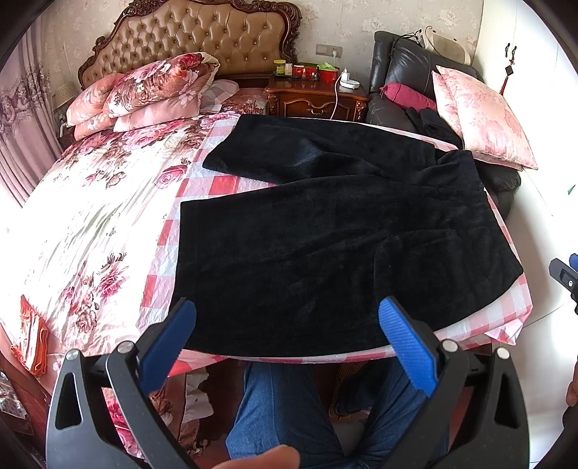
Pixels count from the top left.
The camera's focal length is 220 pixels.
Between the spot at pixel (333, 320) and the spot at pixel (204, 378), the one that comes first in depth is the spot at pixel (333, 320).
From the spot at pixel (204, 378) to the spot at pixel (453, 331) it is 0.754 m.
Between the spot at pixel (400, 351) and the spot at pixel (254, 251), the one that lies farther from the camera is the spot at pixel (254, 251).
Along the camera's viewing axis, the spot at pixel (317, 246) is 0.333 m out.
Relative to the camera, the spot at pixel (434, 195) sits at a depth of 0.384 m.
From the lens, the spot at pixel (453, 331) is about 0.255 m away.
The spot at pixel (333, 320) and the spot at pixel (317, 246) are 0.114 m apart.
